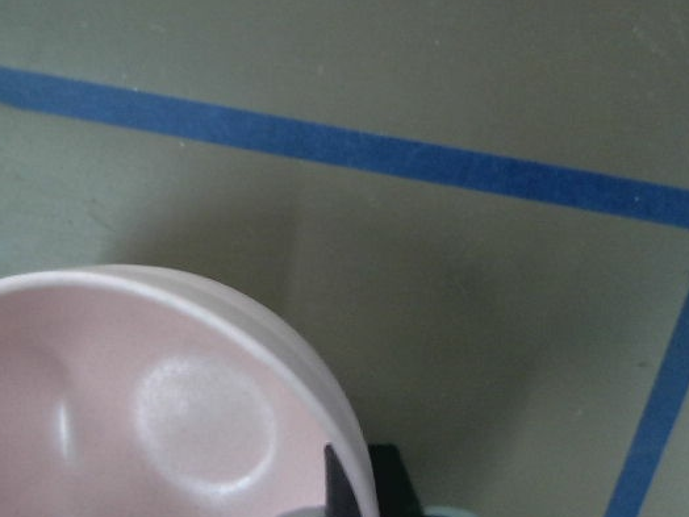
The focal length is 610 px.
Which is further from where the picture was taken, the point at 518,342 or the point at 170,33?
the point at 518,342

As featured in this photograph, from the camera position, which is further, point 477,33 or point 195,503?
point 195,503

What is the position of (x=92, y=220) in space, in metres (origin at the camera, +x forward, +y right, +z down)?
(0.168, -0.070, -0.011)

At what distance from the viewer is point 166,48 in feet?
0.507

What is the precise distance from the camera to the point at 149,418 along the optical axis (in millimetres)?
171

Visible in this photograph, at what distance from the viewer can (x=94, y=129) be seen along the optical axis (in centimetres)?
16.1

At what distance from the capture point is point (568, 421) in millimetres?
182

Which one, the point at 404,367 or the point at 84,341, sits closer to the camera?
the point at 84,341

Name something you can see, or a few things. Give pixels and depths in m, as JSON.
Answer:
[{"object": "bowl", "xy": [94, 420], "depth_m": 0.167}]

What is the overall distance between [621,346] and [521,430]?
1.48 inches

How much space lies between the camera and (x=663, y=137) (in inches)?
6.25

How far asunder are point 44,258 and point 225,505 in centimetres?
8.8

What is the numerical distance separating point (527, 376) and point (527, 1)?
101 mm

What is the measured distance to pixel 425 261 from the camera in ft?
0.555

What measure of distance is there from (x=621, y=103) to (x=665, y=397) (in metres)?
0.086

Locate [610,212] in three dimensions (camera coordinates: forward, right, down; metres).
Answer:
(0.164, 0.070, -0.012)

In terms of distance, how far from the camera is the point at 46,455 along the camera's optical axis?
16.2cm

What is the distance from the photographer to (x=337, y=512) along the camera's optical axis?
4.86 inches
